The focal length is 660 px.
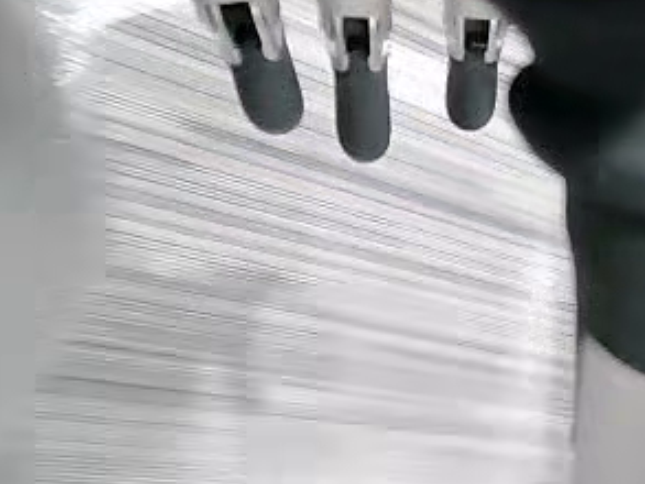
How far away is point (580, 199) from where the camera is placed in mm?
63

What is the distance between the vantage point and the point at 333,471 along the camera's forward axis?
621mm

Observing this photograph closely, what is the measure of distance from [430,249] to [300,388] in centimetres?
17.8

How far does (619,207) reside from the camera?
58 millimetres

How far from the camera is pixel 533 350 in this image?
0.683m

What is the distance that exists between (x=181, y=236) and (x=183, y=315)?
6.5 centimetres

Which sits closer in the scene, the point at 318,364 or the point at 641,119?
the point at 641,119

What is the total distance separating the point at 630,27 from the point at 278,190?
558 millimetres

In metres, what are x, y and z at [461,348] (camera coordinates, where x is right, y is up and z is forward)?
(0.139, -0.108, 0.658)

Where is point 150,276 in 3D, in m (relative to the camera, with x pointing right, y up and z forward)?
(-0.131, -0.028, 0.574)

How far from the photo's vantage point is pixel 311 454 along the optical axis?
615 mm

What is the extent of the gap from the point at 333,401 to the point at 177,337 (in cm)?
14.8

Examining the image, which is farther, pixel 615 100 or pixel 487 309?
pixel 487 309

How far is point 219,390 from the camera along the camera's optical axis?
59.2 cm

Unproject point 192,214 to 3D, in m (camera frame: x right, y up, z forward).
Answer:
(-0.101, 0.022, 0.582)

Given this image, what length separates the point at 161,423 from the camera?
1.901ft

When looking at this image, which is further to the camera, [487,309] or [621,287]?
[487,309]

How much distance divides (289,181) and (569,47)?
1.818 ft

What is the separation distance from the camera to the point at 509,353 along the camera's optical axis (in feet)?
2.209

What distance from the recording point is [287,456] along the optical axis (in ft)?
1.997

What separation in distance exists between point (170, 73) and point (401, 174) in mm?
212
